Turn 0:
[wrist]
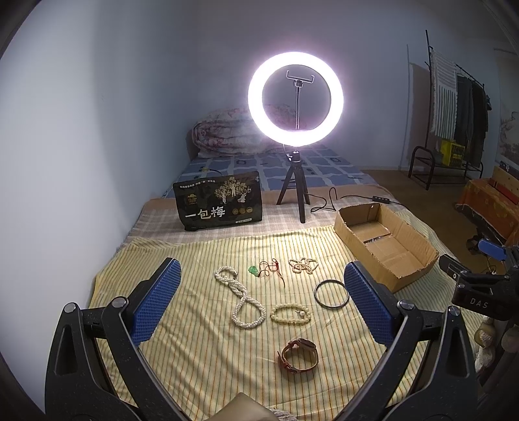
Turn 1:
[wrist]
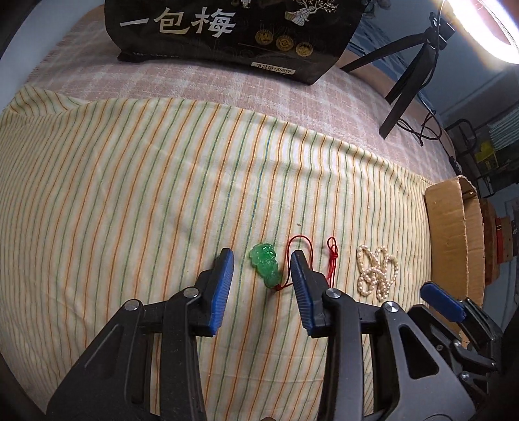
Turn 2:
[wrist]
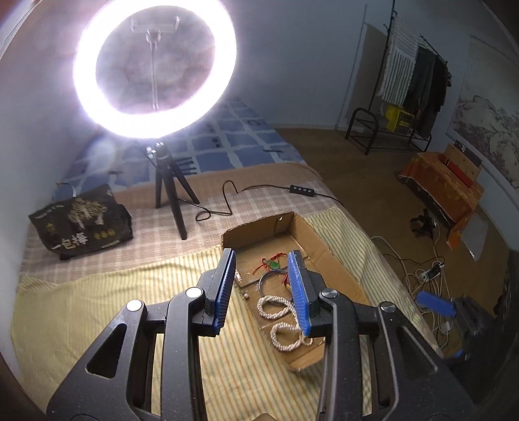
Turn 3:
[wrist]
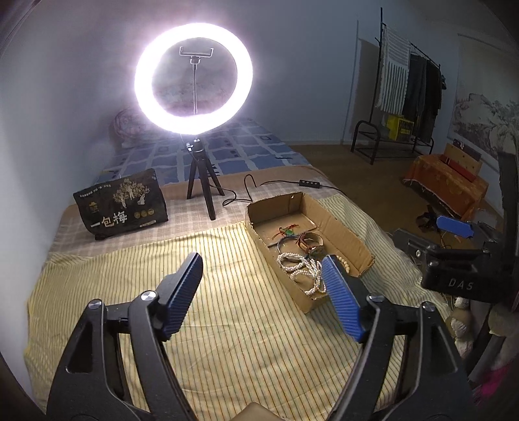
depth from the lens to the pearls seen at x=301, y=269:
0.38 m.
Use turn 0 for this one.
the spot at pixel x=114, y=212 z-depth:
0.48 m.
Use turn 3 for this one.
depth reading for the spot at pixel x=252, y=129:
1.29 m.
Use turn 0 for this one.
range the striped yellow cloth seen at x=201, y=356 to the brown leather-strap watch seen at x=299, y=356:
0.16 m.
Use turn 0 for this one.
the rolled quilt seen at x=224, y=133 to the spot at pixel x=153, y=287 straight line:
1.25 m.
